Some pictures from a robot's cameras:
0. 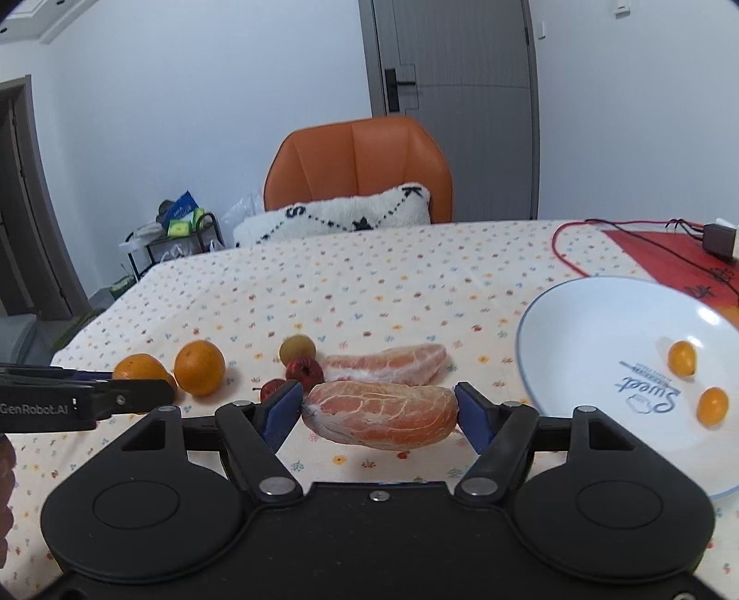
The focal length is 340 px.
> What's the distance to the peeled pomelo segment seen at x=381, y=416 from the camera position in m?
About 0.1 metres from the camera.
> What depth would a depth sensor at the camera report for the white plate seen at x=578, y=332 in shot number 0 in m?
The camera is 0.2 metres from the white plate seen at x=578, y=332 in shot number 0.
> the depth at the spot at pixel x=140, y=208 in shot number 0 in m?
It's about 1.8 metres away.
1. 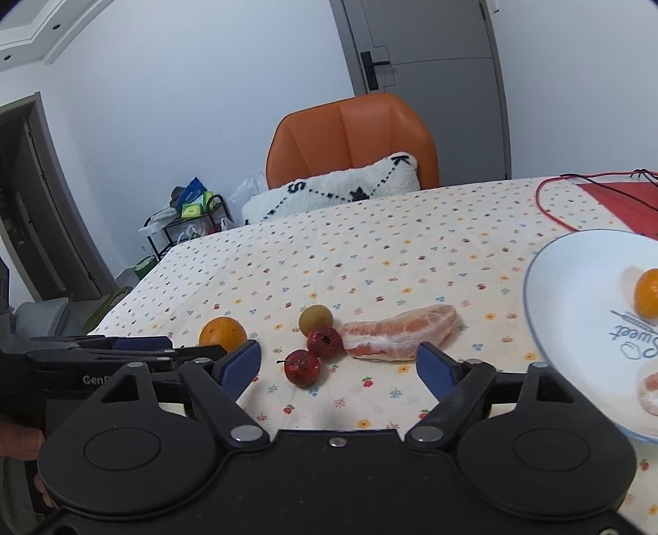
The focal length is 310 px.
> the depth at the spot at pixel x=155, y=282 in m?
0.4 metres from the camera.
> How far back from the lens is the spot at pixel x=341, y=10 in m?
Estimated at 1.2 metres.
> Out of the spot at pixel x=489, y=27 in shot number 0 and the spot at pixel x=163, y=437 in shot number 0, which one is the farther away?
The spot at pixel x=489, y=27 in shot number 0 is the more distant one.
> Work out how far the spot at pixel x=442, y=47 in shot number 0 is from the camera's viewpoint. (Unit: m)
Depth: 1.3 metres.
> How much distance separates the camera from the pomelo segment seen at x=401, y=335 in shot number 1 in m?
0.2 metres from the camera.
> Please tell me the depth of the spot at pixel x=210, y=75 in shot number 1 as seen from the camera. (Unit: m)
About 1.5 metres from the camera.
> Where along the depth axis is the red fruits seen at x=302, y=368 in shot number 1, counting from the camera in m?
Maybe 0.2 metres.
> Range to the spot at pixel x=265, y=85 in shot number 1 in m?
1.5 metres.
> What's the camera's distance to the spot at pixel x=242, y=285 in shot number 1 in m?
Maybe 0.3 metres.
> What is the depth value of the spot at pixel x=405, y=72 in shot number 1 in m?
Roughly 1.4 metres.
